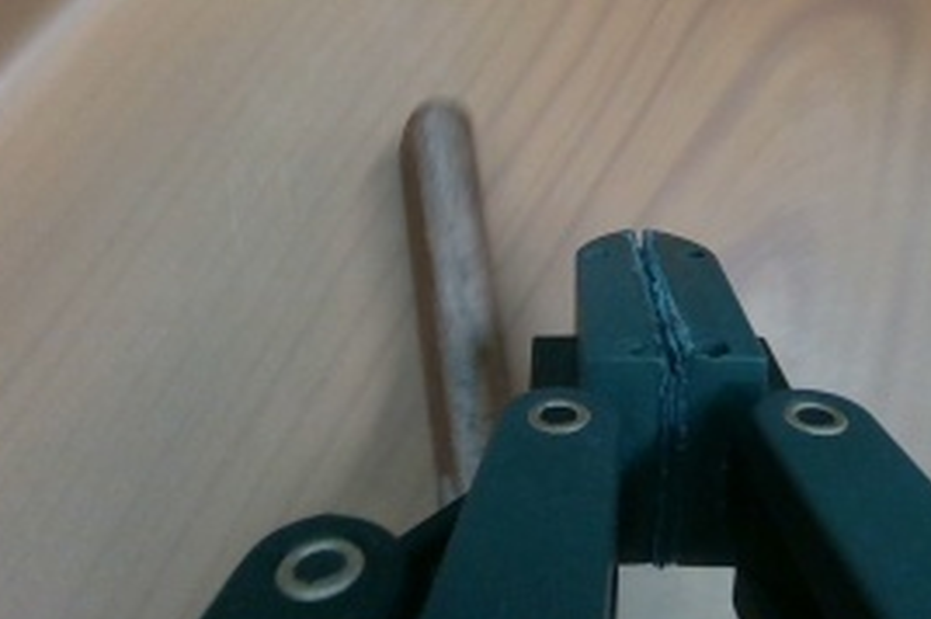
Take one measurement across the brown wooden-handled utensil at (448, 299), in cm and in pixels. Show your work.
True span ~ 1.2 cm
Endpoints: (418, 303), (490, 295)
Span in the image = sqrt((490 - 418)**2 + (303 - 295)**2) = 72 px
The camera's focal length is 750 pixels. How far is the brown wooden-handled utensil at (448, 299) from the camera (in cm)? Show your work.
Depth = focal length * true span / span in the image = 750 * 1.2 / 72 = 12.5 cm
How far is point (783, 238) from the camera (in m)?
0.143
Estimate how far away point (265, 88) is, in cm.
13.5
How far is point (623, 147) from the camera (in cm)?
14.4
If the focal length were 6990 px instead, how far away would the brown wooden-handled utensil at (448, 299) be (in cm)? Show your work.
Depth = focal length * true span / span in the image = 6990 * 1.2 / 72 = 116.5 cm
